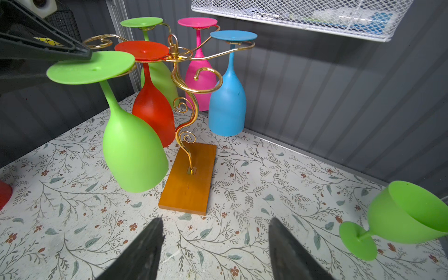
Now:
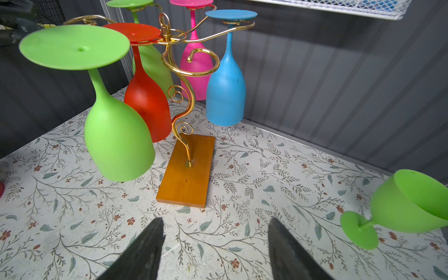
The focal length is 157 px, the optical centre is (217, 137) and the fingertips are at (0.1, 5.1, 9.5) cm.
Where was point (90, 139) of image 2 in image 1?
[106, 149]
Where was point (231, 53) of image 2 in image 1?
[233, 68]
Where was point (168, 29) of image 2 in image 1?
[176, 47]
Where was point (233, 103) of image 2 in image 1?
[234, 114]
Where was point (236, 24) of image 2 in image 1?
[237, 44]
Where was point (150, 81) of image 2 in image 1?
[157, 92]
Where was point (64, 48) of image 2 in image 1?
[81, 69]
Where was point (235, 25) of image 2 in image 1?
[236, 45]
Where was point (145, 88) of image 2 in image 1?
[153, 99]
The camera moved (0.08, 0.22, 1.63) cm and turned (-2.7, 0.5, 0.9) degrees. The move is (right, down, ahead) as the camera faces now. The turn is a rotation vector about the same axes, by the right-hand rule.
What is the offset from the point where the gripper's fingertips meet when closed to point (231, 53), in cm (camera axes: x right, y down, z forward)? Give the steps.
Match in image 1: (233, 68)
Lens distortion: small
With the camera's turn undone = (233, 68) rotated by (2.7, -0.5, -0.9) degrees = (231, 59)
Parallax in y = 59 - 53 = 6 px, too small to triangulate
Estimated depth: about 25.5 cm
Right of the camera: about 2.3 cm
Down from the camera: about -12.8 cm
From the fingertips = (right, down, depth) - fingertips = (2.3, -12.8, 25.5) - (0.1, 5.1, 9.5) = (2.2, -17.9, 16.0) cm
Between the fingers? no
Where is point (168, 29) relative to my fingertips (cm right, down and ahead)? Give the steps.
Match in image 1: (176, 47)
Lens distortion: small
With the camera's turn undone = (176, 47) rotated by (2.7, -0.5, -0.9) degrees = (172, 37)
Parallax in y = 37 - 29 = 8 px, too small to triangulate
Estimated depth: about 21.7 cm
Right of the camera: about -6.7 cm
Down from the camera: about -14.0 cm
From the fingertips = (right, down, depth) - fingertips = (-6.7, -14.0, 21.7) - (0.1, 5.1, 9.5) = (-6.8, -19.1, 12.2) cm
Between the fingers? no
